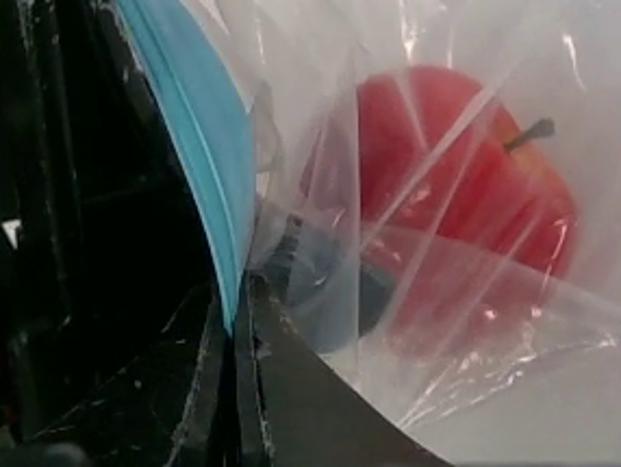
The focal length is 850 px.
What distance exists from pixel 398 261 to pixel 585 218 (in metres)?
0.058

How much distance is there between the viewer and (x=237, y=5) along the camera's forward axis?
1.088 ft

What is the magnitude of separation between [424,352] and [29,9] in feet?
0.653

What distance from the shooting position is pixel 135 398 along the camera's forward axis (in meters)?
0.090

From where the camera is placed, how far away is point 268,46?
0.326 m

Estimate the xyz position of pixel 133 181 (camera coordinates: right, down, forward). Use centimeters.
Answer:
(-2.4, -0.7, 11.6)

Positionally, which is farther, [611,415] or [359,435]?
[611,415]

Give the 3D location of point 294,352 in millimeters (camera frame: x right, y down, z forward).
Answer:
(-2, 15, 107)

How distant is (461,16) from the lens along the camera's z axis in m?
0.295

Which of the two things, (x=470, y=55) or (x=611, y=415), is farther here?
(x=470, y=55)

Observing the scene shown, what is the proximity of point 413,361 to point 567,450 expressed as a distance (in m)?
0.052

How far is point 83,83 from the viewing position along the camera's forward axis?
10.4 cm

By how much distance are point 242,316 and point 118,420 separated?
3.7 cm

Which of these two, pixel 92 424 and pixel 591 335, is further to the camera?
pixel 591 335

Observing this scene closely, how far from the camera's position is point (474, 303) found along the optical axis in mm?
267

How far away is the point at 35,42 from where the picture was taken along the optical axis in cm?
9.8

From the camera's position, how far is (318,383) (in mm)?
97

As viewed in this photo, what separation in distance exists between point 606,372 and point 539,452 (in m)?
0.030

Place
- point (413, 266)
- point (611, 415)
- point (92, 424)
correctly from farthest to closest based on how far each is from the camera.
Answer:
1. point (413, 266)
2. point (611, 415)
3. point (92, 424)

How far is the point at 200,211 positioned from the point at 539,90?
182mm

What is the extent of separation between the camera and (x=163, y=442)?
0.257 ft

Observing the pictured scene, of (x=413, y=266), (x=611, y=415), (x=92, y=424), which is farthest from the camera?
(x=413, y=266)

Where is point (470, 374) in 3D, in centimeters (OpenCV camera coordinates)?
(4.8, 4.2, 26.5)
